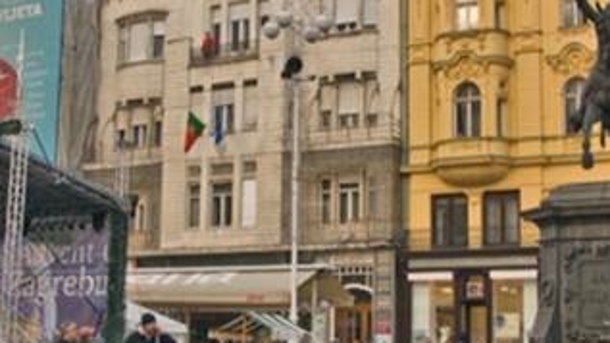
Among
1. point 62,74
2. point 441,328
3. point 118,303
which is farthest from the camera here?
point 62,74

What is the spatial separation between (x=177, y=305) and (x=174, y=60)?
11.7 metres

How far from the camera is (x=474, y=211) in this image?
43.0m

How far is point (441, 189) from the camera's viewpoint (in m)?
43.7

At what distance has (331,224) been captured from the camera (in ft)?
147

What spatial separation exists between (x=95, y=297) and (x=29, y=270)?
116 inches

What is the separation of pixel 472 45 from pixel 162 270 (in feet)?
47.6

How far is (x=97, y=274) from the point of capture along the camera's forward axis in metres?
31.1

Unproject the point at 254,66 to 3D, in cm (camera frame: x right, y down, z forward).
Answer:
(-193, -406, 4758)

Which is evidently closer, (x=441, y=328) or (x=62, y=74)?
(x=441, y=328)

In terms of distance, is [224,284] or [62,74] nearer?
[224,284]

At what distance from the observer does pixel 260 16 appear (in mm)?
47973

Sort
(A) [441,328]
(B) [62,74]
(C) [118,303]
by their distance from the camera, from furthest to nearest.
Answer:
(B) [62,74] > (A) [441,328] > (C) [118,303]

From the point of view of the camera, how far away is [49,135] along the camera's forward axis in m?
50.3

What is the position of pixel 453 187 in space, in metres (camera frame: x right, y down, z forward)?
(5.25, 0.58, 43.60)

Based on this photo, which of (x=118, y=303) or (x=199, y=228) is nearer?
(x=118, y=303)

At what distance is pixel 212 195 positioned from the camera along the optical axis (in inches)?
1876

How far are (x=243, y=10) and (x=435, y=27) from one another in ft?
27.0

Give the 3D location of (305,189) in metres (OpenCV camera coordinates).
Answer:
(0.00, 0.67, 45.56)

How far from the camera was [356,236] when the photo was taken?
4426 centimetres

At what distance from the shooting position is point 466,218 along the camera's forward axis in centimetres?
4321

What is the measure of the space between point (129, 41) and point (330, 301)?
1686 centimetres

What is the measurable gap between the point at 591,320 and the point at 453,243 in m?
25.3
